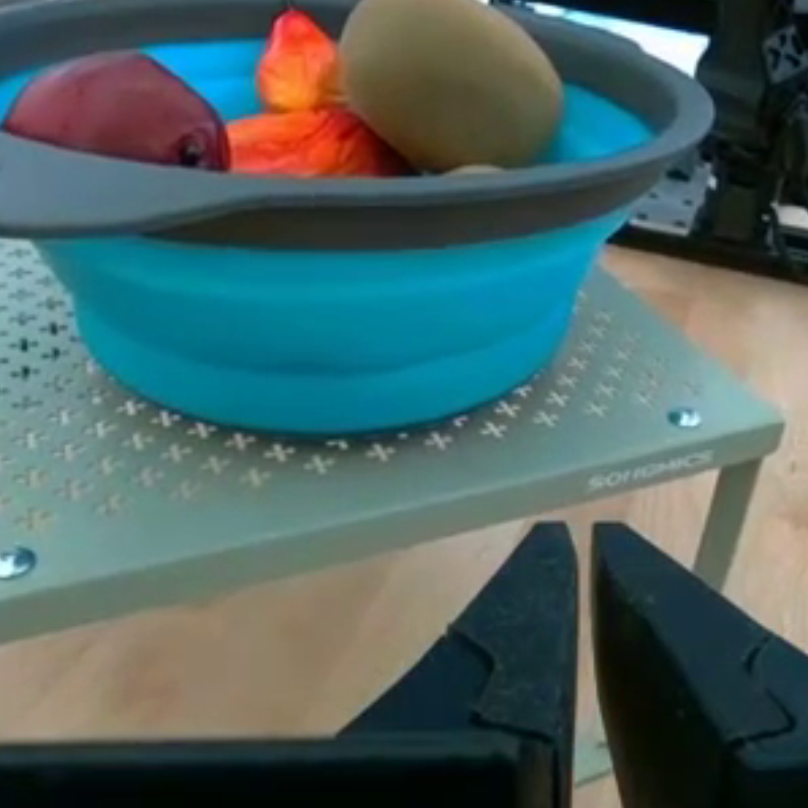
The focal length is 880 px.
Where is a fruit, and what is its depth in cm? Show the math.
Position in the image: (112, 107)
Opposite edges: (21, 92), (217, 116)
Size in the image = √((217 − 21)² + (116 − 92)²) = 197 px
Physical size ≈ 3.9 cm
Distance = focal length × physical size / size in the image = 880 × 3.9 / 197 = 17.4 cm
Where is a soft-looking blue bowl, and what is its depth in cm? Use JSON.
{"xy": [315, 307], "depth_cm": 17.1}
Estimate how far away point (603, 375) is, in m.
0.263
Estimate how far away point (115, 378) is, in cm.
21.6
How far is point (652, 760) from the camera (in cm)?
7.8
